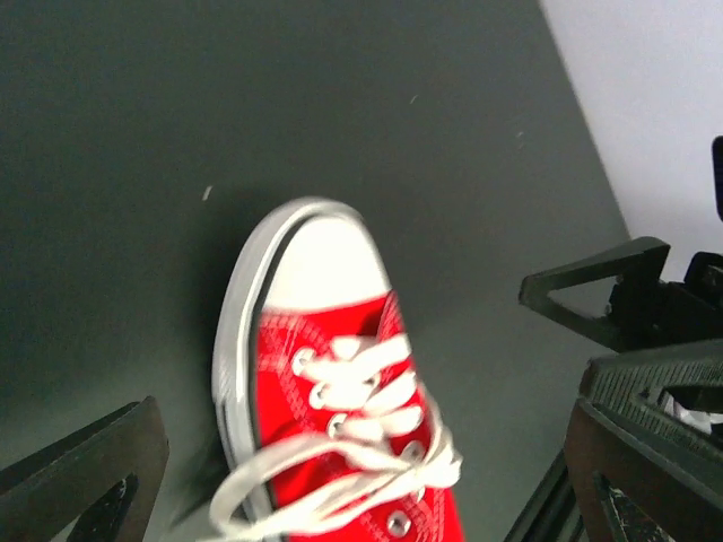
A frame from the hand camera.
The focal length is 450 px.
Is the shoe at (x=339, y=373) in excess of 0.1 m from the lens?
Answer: yes
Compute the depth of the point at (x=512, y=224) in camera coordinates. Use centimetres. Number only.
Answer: 39.5
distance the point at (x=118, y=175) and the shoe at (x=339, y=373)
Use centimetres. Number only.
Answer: 12.5
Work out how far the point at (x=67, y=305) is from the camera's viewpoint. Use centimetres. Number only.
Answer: 16.3
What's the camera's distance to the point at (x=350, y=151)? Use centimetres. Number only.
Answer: 28.1
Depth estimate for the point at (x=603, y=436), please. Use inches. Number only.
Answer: 3.2
